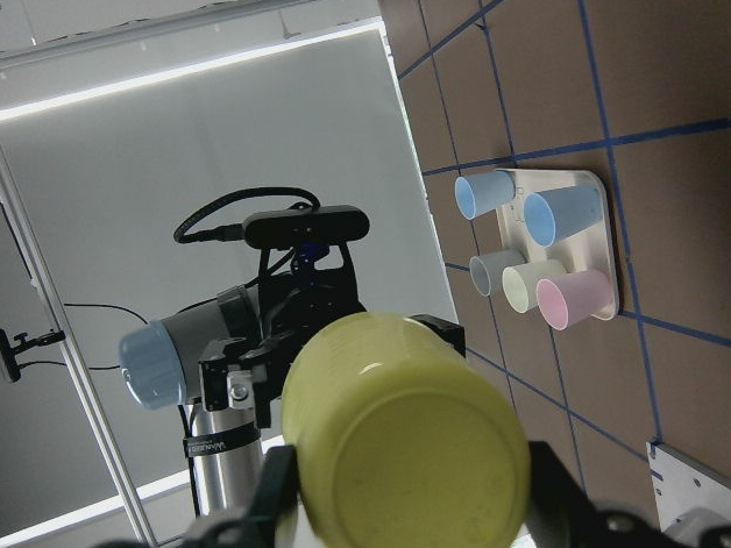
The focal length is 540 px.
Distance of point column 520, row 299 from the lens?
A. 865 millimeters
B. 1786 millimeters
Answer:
A. 865 millimeters
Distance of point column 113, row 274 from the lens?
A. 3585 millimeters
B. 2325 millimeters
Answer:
B. 2325 millimeters
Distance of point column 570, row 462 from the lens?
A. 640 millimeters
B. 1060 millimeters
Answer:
B. 1060 millimeters
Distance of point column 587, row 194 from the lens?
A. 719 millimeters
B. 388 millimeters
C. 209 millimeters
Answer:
A. 719 millimeters
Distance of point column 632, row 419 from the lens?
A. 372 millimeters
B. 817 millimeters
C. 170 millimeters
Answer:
B. 817 millimeters
